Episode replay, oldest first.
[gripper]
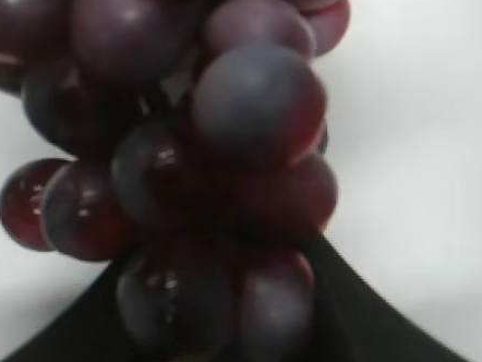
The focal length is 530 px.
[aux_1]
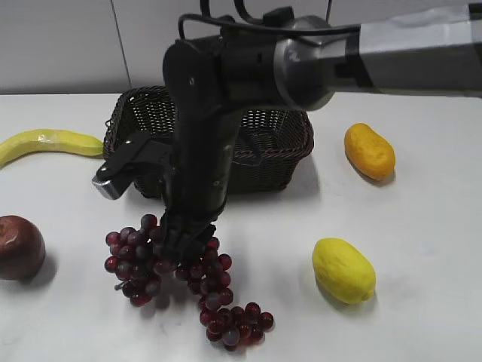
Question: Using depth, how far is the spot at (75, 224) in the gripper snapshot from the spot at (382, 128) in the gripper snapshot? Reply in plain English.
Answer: The Euclidean distance from the spot at (75, 224) in the gripper snapshot to the spot at (382, 128) in the gripper snapshot measures 7.5 centimetres.

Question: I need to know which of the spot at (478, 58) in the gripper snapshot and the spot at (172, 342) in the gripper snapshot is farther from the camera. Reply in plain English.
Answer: Of the spot at (478, 58) in the gripper snapshot and the spot at (172, 342) in the gripper snapshot, the more remote from the camera is the spot at (478, 58) in the gripper snapshot.

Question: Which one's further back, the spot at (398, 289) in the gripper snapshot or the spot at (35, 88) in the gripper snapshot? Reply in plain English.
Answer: Between the spot at (398, 289) in the gripper snapshot and the spot at (35, 88) in the gripper snapshot, the more distant from the lens is the spot at (398, 289) in the gripper snapshot.

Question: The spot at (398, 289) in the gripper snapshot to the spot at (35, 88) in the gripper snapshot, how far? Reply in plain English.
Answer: Measured in 3D, the distance from the spot at (398, 289) in the gripper snapshot to the spot at (35, 88) in the gripper snapshot is 10.0 centimetres.

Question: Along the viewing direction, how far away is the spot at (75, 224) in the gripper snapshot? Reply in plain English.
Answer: Looking through the camera, the spot at (75, 224) in the gripper snapshot is about 9.2 centimetres away.

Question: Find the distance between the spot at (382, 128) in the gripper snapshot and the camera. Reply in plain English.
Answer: The depth at the spot at (382, 128) in the gripper snapshot is 12.9 centimetres.

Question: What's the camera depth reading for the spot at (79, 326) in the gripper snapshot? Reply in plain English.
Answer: The picture puts the spot at (79, 326) in the gripper snapshot at a depth of 7.9 centimetres.

